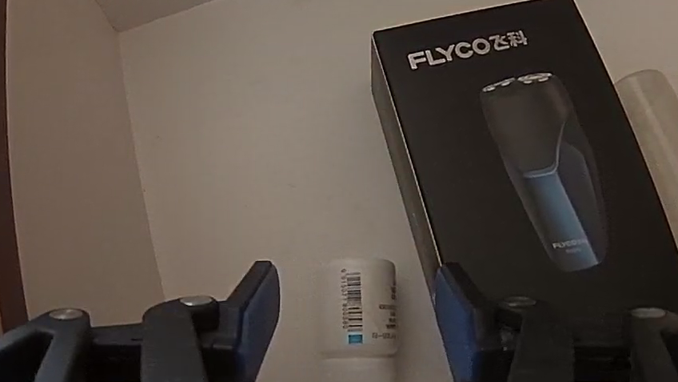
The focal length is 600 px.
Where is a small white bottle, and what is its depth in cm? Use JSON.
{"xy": [354, 287], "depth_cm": 19.1}
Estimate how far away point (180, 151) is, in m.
0.24
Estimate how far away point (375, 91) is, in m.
0.23
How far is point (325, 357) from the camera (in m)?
0.19
